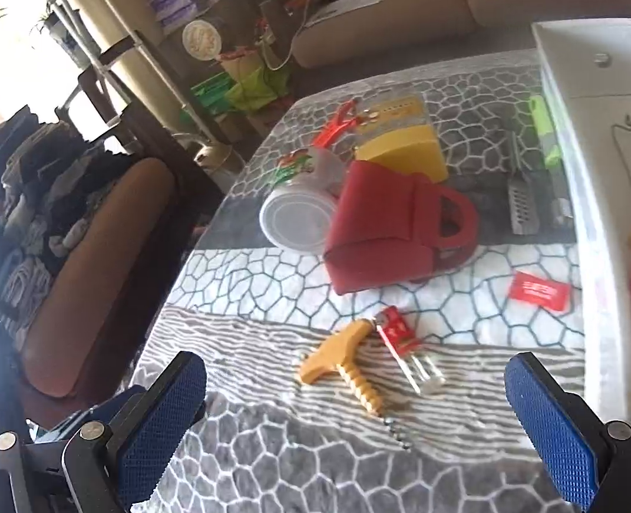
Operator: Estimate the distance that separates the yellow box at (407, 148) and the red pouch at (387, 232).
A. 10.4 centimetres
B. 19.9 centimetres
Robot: A
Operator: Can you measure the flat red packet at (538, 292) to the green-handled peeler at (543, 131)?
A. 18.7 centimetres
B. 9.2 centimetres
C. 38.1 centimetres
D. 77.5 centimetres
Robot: A
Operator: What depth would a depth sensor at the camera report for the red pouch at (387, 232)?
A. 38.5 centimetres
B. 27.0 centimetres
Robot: B
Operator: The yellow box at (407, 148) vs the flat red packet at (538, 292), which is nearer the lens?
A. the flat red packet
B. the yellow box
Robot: A
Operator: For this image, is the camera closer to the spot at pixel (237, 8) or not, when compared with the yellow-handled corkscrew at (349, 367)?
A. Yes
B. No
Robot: B
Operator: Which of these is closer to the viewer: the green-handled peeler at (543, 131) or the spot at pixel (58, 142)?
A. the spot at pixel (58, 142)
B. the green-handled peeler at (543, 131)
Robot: B
